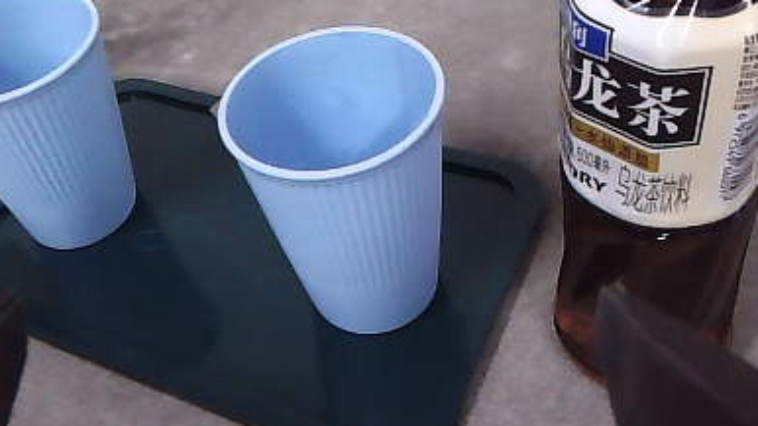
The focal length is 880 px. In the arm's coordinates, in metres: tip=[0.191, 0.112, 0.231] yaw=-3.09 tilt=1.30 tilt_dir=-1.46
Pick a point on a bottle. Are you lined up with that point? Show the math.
Bottle: pixel (680, 0)
Going straight down, the gripper lands: below the picture
Error right in the picture: about 0.086 m
Error up in the picture: about 0.110 m
Picture right, in the arm's axes = (cos(yaw), sin(yaw)) = (cos(-3.09), sin(-3.09)) = (-0.999, -0.052)
Picture up, in the arm's axes = (-sin(yaw), cos(yaw)) = (0.052, -0.999)
Move = error right * picture right + error up * picture up = 0.086 * (-0.999, -0.052) + 0.110 * (0.052, -0.999) = (-0.080, -0.114) m
Goal = tip + move = (0.191, 0.112) + (-0.080, -0.114) = (0.111, -0.002) m
Distance to move = sqrt((-0.080)^2 + (-0.114)^2) = 0.139 m
Lined up (within 0.02 m)? 0.139 >= 0.02, so no
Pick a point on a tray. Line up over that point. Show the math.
Tray: pixel (187, 301)
Going straight down, the gripper lands: below the picture
Error right in the picture: about -0.099 m
Error up in the picture: about 0.179 m
Picture right, in the arm's axes = (cos(yaw), sin(yaw)) = (cos(-3.09), sin(-3.09)) = (-0.999, -0.052)
Picture up, in the arm's axes = (-sin(yaw), cos(yaw)) = (0.052, -0.999)
Move = error right * picture right + error up * picture up = -0.099 * (-0.999, -0.052) + 0.179 * (0.052, -0.999) = (0.108, -0.174) m
Goal = tip + move = (0.191, 0.112) + (0.108, -0.174) = (0.299, -0.062) m
Distance to move = sqrt(0.108^2 + (-0.174)^2) = 0.205 m
Lined up before moving (within 0.02 m)? 0.205 >= 0.02, so no
